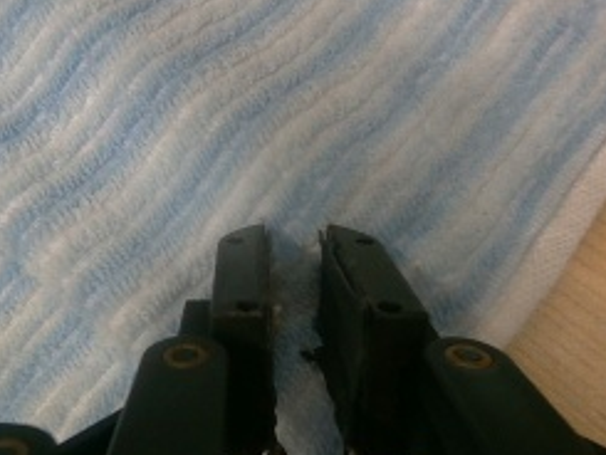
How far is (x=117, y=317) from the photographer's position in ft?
0.31

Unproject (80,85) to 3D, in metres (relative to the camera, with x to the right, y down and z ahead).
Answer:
(-0.048, -0.031, 0.113)

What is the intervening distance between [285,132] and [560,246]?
0.210ft

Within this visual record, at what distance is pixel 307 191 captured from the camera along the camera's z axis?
3.95 inches

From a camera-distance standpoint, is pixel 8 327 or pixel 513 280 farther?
pixel 513 280

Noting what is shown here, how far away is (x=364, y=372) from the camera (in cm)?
7.6

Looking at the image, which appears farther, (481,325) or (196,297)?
(481,325)

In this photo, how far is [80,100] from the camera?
112 mm

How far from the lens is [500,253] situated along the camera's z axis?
0.12 metres

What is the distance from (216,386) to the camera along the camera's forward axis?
6.4 cm

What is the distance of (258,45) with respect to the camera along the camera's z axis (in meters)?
0.12

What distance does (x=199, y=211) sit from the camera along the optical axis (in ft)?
0.33

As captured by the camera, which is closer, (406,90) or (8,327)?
(8,327)

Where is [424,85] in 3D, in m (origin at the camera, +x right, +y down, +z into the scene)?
(0.028, -0.033, 0.131)

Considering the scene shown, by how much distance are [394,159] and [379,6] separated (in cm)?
4.3

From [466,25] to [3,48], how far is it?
10.9 cm

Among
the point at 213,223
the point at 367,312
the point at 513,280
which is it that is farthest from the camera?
the point at 513,280

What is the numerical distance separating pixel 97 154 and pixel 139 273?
0.03 m

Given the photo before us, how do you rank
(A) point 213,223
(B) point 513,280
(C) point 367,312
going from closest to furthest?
(C) point 367,312 → (A) point 213,223 → (B) point 513,280

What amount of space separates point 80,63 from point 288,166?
0.177ft

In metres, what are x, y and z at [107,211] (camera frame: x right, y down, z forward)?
(-0.038, -0.003, 0.101)

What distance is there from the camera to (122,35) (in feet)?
0.38

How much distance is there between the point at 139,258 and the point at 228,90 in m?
0.04
